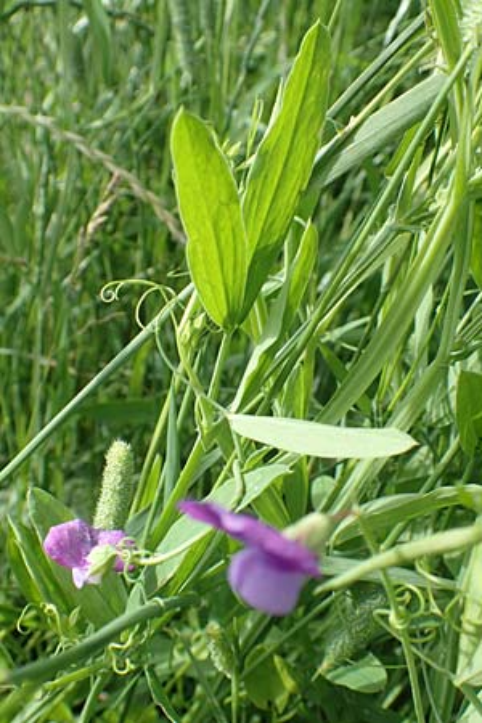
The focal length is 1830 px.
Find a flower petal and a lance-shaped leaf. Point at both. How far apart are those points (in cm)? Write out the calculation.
Flower petal: pixel (256, 535), depth ≈ 29.7 cm
Lance-shaped leaf: pixel (285, 158), depth ≈ 42.7 cm
Gap across the image ≈ 7.6 cm
Depth gap = 42.7 - 29.7 = 13.0 cm
Total distance = sqrt(gap across the image^2 + depth gap^2) = sqrt(7.6^2 + 13.0^2) = 15.1 cm
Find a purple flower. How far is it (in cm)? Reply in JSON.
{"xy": [261, 559], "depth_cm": 29.7}
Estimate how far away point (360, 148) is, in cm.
46.0
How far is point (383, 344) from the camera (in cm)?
43.3
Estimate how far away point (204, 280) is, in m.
0.422
